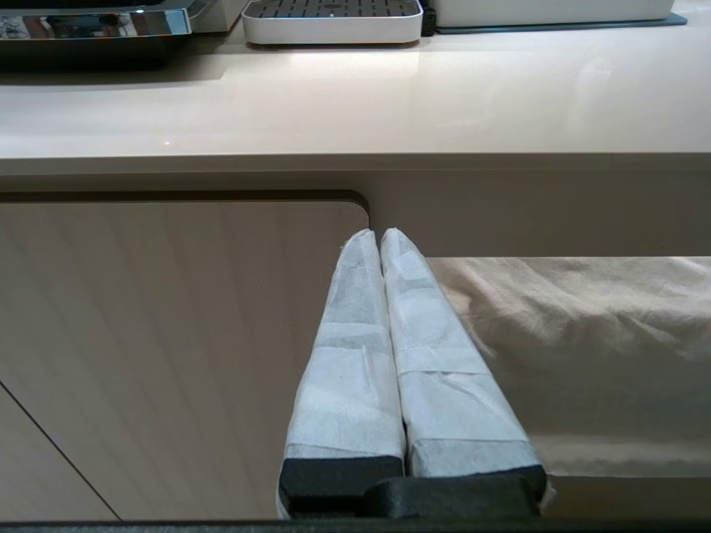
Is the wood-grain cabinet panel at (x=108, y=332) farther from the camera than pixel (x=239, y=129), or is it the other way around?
The wood-grain cabinet panel at (x=108, y=332)
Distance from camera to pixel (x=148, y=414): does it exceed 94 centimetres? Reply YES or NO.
NO
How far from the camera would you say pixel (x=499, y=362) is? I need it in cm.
67.8 centimetres
